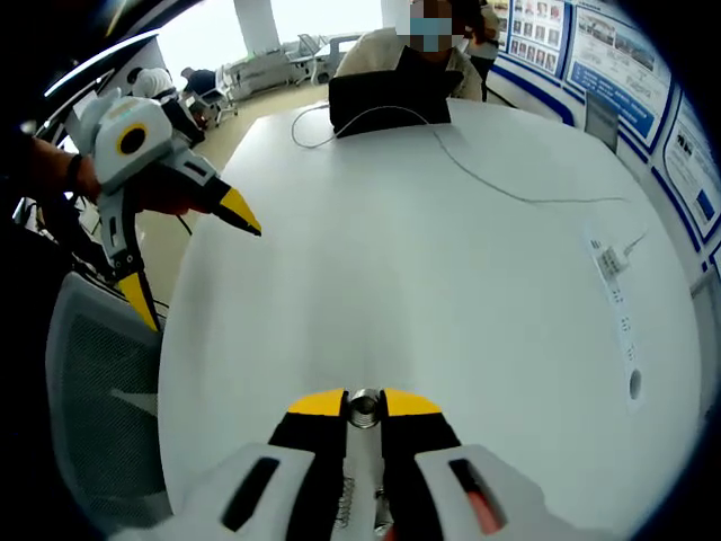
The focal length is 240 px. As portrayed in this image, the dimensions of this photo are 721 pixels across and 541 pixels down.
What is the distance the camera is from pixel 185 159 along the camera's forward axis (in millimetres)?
148

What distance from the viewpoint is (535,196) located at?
0.867 feet

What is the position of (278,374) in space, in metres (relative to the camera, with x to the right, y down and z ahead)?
(-0.075, 0.083, 0.185)

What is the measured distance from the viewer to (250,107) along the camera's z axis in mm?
2585

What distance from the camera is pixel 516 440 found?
13.8cm

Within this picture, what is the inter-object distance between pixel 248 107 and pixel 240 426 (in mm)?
4058

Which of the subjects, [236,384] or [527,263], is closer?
[236,384]

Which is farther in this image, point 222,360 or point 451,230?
point 451,230

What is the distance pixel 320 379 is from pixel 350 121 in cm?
38.9

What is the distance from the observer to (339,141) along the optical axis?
1.154ft

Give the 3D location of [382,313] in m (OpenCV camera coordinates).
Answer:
(0.015, 0.030, 0.206)

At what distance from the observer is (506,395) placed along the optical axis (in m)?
0.160

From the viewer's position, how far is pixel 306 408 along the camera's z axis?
3.20 inches

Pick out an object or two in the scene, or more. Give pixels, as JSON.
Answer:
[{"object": "short silvery pin", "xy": [363, 409]}]

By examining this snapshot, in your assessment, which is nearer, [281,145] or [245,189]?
[245,189]

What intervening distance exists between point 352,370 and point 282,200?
0.757ft

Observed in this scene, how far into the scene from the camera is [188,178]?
146 millimetres

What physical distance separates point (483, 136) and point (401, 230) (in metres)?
0.296
